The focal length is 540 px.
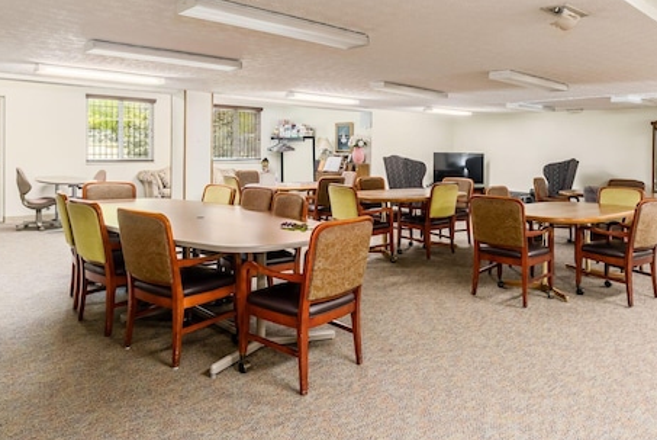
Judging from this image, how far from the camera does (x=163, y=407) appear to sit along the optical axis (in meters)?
2.61

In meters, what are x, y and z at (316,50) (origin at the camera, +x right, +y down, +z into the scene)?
(-0.09, -1.39, 4.36)

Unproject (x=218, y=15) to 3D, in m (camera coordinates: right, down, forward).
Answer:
(-0.62, -1.16, 3.07)

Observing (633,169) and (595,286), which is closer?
(595,286)

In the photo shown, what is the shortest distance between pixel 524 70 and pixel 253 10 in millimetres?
3017

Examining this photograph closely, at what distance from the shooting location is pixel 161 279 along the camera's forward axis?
3007 mm

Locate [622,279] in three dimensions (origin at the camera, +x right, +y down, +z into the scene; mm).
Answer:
(2491, 503, 4376)

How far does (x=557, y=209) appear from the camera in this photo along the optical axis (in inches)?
195

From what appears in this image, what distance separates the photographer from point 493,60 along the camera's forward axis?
4570 millimetres

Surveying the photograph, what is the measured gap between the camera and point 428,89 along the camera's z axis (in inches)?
265

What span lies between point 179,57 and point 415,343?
3039 millimetres

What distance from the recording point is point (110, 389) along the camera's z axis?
110 inches

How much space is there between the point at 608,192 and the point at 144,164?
26.3ft

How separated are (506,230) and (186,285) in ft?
8.40

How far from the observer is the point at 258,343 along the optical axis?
125 inches

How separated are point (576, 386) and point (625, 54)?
2.78 meters

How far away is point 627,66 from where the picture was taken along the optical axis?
4.61 metres

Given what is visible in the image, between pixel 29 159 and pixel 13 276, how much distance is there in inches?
181

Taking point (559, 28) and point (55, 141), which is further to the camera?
point (55, 141)

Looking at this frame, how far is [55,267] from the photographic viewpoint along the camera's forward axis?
18.6ft

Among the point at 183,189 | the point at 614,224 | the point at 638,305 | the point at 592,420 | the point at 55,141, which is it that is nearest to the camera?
the point at 592,420

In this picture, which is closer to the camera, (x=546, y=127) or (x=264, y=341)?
(x=264, y=341)

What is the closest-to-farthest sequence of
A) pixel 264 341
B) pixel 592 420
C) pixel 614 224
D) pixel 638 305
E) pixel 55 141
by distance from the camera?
pixel 592 420 → pixel 264 341 → pixel 638 305 → pixel 614 224 → pixel 55 141
